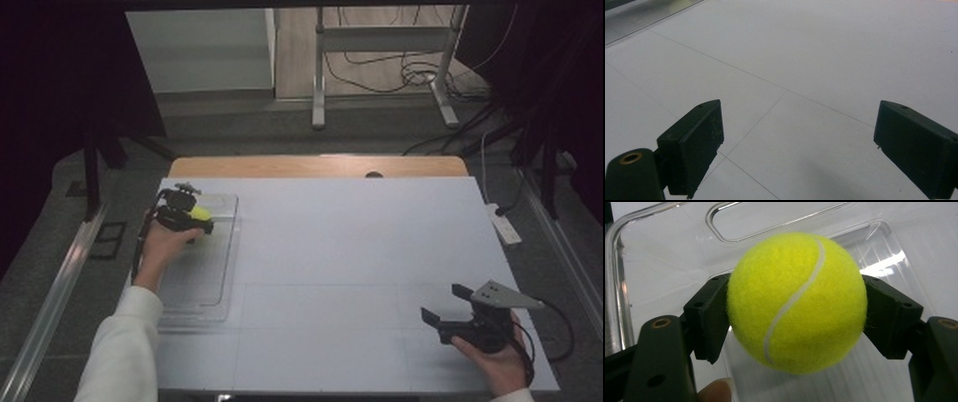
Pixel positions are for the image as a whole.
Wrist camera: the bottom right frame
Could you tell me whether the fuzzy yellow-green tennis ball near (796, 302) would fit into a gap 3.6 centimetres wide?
No
